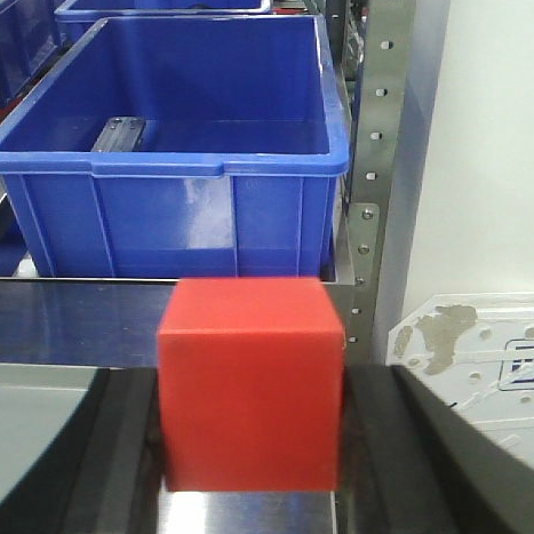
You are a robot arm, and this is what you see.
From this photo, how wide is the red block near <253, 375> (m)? Approximately 0.035 m.
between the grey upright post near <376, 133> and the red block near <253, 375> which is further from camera The grey upright post is more distant.
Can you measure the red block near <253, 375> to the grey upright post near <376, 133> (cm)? Close to 59.5 cm.
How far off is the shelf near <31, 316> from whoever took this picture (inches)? About 21.3 in from the camera.
